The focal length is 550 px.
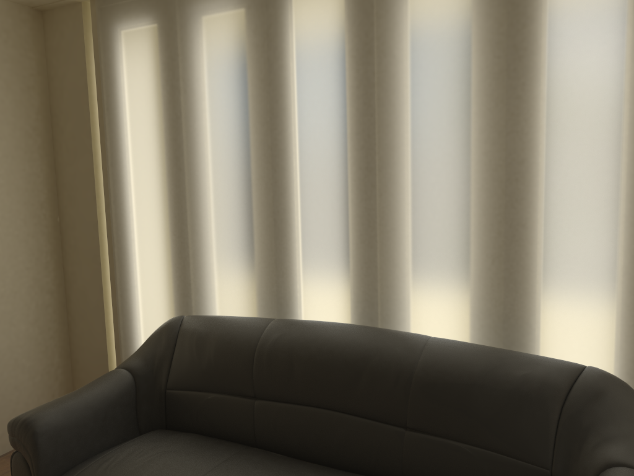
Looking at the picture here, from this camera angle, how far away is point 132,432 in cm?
254

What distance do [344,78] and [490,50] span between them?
0.63 metres

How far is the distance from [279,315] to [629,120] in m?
1.73

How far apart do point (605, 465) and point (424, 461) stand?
59cm

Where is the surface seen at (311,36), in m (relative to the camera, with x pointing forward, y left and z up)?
(2.50, 0.03, 0.92)

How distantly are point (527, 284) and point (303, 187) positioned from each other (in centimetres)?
109

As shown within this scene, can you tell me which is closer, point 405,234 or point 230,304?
point 405,234

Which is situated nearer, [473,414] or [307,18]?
[473,414]

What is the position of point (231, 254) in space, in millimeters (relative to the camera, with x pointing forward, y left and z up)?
(2858, 443, -85)

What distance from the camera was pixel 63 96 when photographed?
3.33 m

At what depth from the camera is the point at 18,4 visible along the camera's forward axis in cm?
320

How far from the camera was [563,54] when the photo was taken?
2.04m

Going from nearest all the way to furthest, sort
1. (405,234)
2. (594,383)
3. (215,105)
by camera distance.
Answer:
(594,383), (405,234), (215,105)

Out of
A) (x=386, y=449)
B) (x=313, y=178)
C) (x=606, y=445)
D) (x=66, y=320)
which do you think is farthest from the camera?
(x=66, y=320)

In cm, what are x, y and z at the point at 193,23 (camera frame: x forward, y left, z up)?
(280, 63, 109)

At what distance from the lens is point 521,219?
2.18 m

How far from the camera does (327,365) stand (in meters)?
2.20

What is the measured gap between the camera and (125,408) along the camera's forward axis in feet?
8.25

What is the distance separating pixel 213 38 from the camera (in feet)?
9.03

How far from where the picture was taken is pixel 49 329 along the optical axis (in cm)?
344

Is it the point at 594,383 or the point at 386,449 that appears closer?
the point at 594,383

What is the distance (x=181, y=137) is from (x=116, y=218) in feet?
2.25

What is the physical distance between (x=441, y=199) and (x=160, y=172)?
5.13 ft
